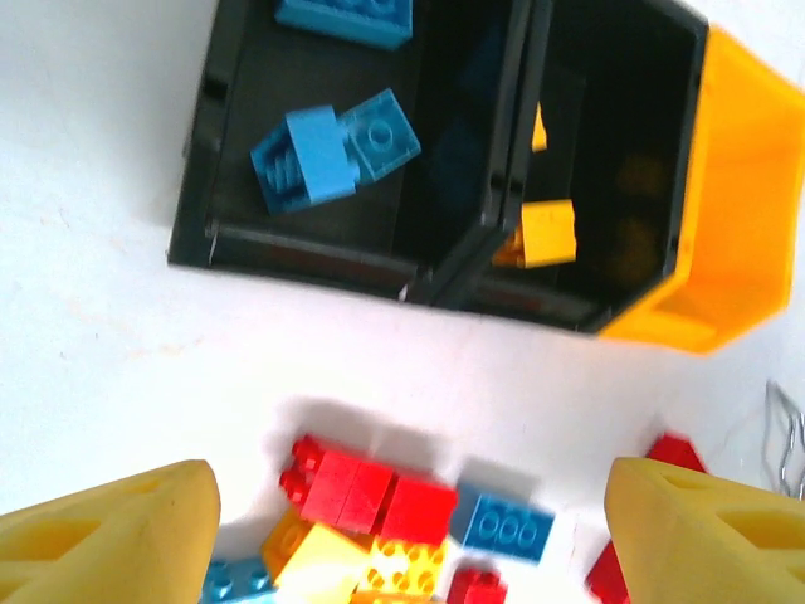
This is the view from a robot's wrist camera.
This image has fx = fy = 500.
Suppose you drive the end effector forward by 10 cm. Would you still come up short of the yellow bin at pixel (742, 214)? yes
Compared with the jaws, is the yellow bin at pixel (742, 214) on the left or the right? right
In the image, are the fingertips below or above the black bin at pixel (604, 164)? below
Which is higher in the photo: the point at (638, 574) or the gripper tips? the gripper tips
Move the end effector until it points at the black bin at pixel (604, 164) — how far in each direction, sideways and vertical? 12.2 cm right; 1.6 cm up
